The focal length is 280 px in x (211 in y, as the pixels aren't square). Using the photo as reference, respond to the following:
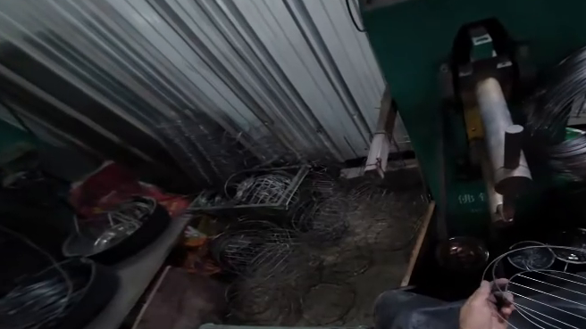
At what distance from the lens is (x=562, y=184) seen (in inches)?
26.75

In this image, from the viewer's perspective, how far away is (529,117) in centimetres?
44.2

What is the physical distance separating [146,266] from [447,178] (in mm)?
1304

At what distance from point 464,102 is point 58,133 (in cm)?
221.1

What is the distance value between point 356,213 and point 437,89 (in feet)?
3.215

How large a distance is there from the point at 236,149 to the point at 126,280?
0.854m

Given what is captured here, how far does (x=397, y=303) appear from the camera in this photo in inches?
18.33

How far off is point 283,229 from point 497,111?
3.922ft

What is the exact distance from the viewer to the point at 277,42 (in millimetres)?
1319

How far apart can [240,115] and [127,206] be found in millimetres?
786

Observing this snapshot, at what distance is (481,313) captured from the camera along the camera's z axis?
0.893 feet

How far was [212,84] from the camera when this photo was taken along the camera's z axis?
61.32 inches

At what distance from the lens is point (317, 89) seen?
139.5 cm

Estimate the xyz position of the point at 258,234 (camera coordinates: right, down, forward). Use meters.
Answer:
(-0.168, 0.427, 1.439)

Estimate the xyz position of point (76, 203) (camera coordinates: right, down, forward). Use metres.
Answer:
(-0.889, 0.267, 1.681)

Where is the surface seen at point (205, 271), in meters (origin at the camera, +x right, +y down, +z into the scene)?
(-0.391, 0.632, 1.389)

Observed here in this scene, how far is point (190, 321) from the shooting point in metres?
1.223

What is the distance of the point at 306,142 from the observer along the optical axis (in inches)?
63.69
